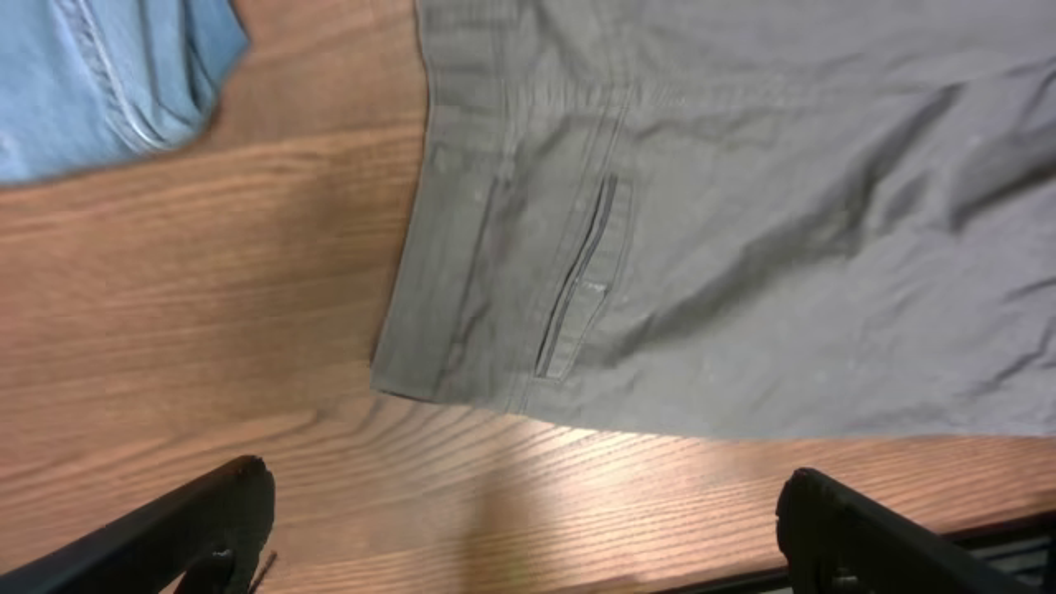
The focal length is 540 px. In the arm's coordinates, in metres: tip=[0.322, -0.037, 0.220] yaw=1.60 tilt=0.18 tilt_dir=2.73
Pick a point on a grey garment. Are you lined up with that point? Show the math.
Grey garment: at (731, 249)
Going straight down, the gripper lands at: (498, 241)
Offset right in the image ~ 0.144 m
Offset up in the image ~ -0.005 m
Image right, in the arm's axes = (cos(yaw), sin(yaw)) = (cos(1.60), sin(1.60)) = (-0.029, 1.000)
Image up, in the arm's axes = (-sin(yaw), cos(yaw)) = (-1.000, -0.029)
Move = offset right * image right + offset up * image up = 0.144 * (-0.029, 1.000) + (-0.005) * (-1.000, -0.029) = (0.001, 0.144) m
Target = tip + move = (0.322, -0.037) + (0.001, 0.144) = (0.323, 0.107) m
Distance to move = sqrt(0.001**2 + 0.144**2) = 0.144 m
Lined up (within 0.02 m)? 0.144 >= 0.02, so no
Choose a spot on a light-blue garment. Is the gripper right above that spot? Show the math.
Light-blue garment: at (116, 65)
Going straight down, the gripper lands at: (498, 241)
Offset right in the image ~ -0.171 m
Offset up in the image ~ 0.090 m
Image right, in the arm's axes = (cos(yaw), sin(yaw)) = (cos(1.60), sin(1.60)) = (-0.029, 1.000)
Image up, in the arm's axes = (-sin(yaw), cos(yaw)) = (-1.000, -0.029)
Move = offset right * image right + offset up * image up = -0.171 * (-0.029, 1.000) + 0.090 * (-1.000, -0.029) = (-0.085, -0.174) m
Target = tip + move = (0.322, -0.037) + (-0.085, -0.174) = (0.237, -0.211) m
Distance to move = sqrt((-0.085)**2 + (-0.174)**2) = 0.194 m
Lined up (within 0.02 m)? 0.194 >= 0.02, so no
